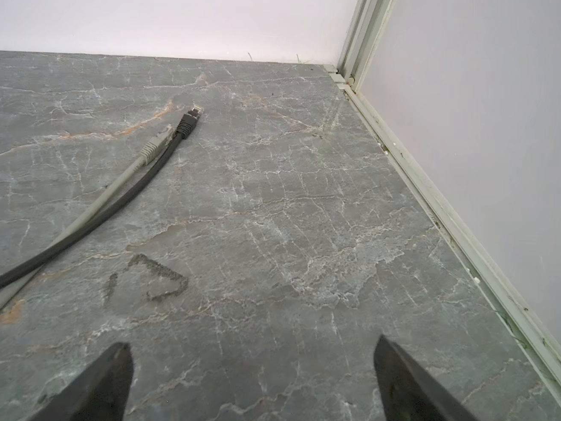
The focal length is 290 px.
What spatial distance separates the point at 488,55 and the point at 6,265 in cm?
42.6

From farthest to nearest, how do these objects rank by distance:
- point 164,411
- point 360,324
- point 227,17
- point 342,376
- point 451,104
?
point 227,17
point 451,104
point 360,324
point 342,376
point 164,411

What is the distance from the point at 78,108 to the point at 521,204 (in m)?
0.42

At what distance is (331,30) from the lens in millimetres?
429

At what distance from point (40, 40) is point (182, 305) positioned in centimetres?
37.7

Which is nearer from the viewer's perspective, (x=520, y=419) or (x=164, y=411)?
(x=164, y=411)

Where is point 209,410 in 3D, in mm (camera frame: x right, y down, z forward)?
(-37, 94, 147)

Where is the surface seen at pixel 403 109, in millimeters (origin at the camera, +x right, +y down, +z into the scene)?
(161, -126, 393)

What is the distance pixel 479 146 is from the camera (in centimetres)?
30.9

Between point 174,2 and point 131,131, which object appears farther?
point 174,2

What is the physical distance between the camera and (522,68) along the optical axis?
10.47 inches

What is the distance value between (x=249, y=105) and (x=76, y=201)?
0.20 m

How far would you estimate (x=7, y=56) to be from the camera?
28.9 centimetres

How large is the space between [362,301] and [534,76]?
23.6cm

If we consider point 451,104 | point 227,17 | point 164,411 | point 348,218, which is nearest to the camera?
point 164,411

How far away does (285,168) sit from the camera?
267 millimetres

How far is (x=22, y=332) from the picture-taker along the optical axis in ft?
0.48

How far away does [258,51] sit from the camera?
41.8 centimetres

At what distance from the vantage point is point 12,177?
20.0cm

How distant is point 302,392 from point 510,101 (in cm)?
29.5

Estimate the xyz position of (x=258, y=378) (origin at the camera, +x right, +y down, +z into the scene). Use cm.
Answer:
(-1.3, 8.5, 16.0)

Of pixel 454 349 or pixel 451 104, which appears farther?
pixel 451 104

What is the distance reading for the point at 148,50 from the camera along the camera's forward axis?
1.210 feet
